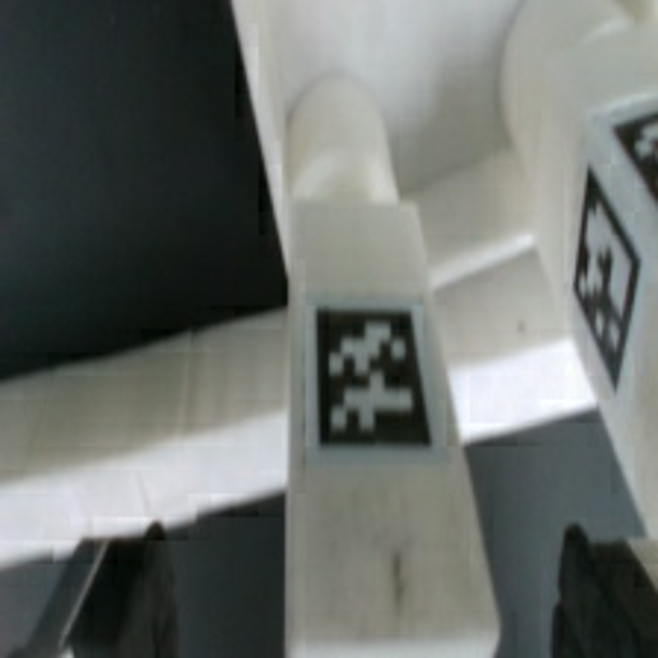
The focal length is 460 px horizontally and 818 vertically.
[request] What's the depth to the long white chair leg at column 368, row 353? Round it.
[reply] 9 cm
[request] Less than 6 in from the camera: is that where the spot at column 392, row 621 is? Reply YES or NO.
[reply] YES
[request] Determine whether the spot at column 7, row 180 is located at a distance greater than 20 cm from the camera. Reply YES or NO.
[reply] NO
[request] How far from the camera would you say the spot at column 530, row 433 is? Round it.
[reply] 22 cm
